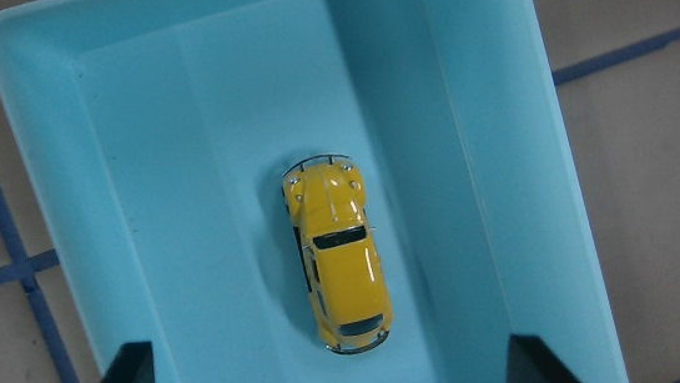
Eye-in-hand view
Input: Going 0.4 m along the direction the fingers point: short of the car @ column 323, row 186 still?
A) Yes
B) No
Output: B) No
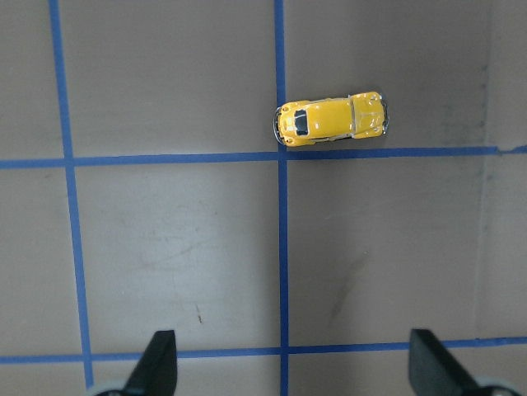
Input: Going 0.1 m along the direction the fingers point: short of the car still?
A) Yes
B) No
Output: A) Yes
